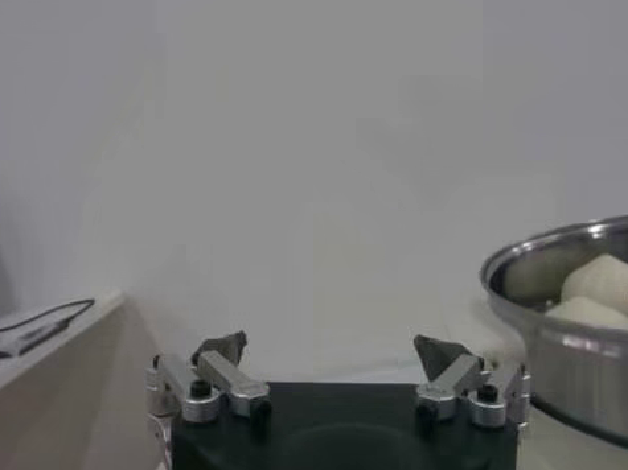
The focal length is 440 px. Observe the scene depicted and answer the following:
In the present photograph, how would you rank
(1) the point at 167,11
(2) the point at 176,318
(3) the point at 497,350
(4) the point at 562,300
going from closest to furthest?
(3) the point at 497,350
(4) the point at 562,300
(1) the point at 167,11
(2) the point at 176,318

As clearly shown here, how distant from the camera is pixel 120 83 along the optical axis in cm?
66.9

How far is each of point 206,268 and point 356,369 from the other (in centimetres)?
29.4

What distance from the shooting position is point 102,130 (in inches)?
26.87

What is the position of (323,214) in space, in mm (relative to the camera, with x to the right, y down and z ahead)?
(14, -32, 678)

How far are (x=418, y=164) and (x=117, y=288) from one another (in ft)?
1.734

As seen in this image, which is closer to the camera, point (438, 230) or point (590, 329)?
point (590, 329)

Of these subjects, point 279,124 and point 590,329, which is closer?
point 590,329

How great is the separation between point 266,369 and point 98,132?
1.535 feet

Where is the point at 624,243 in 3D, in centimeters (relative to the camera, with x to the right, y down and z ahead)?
(31.1, 0.9, 43.1)

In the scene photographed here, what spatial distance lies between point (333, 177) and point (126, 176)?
0.331m

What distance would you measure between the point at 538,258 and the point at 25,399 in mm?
865

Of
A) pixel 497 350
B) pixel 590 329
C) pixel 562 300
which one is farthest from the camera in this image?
pixel 562 300

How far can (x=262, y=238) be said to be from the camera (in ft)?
2.271

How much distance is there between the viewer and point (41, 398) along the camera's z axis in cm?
77.4

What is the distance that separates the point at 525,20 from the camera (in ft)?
1.986

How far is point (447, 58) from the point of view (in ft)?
2.049

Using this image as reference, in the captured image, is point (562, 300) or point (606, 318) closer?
point (606, 318)

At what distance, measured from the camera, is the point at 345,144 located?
2.158 ft

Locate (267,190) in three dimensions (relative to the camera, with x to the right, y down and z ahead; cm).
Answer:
(-7.2, -6.9, 67.9)

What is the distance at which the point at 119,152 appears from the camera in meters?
0.686

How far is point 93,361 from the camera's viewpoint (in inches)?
29.63

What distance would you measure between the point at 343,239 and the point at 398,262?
94mm
